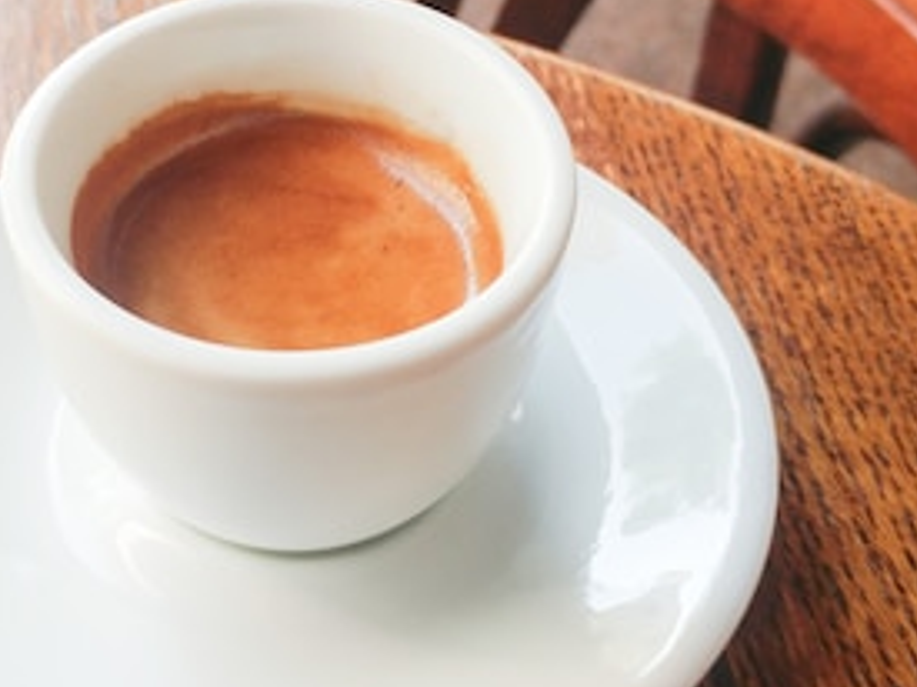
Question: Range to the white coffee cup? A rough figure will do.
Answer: 24cm

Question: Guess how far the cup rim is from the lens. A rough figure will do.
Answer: 24cm

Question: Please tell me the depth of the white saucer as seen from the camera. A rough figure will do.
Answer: 26cm

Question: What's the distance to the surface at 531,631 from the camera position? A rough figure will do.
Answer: 26cm

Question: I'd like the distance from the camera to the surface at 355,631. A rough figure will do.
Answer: 26cm

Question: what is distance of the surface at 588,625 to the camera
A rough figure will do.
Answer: 26cm

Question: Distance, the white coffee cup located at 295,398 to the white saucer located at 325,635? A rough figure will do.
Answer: 4cm

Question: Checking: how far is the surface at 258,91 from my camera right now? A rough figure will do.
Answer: 30cm

